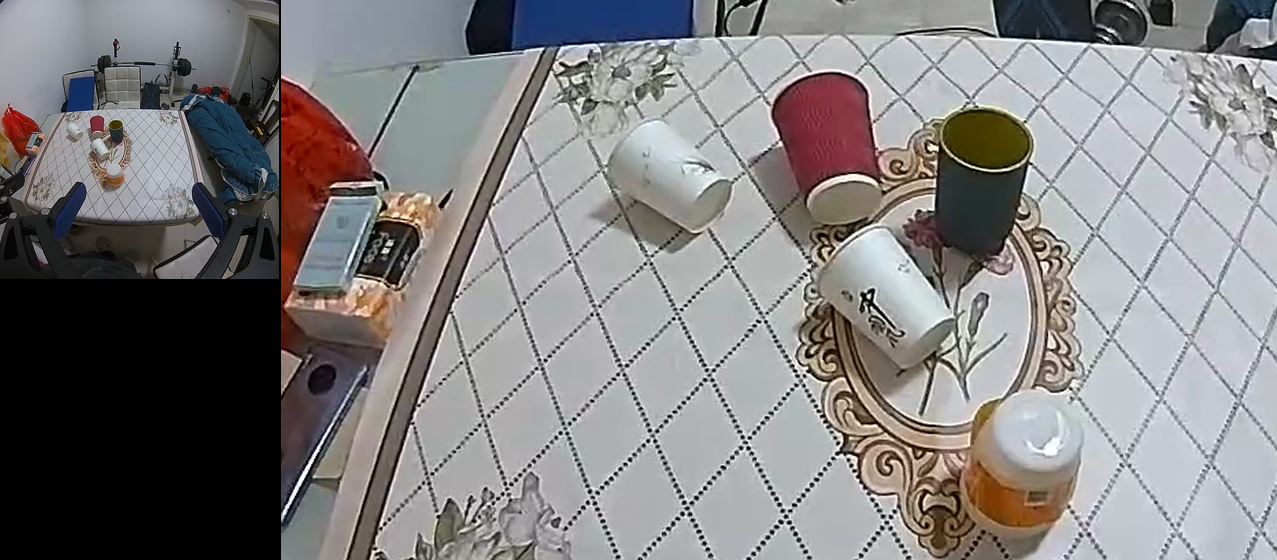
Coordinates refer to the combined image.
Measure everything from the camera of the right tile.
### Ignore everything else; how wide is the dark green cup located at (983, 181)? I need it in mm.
67 millimeters

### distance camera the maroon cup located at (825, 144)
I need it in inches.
26.7 inches

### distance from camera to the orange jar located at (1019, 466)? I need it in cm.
48.5 centimeters

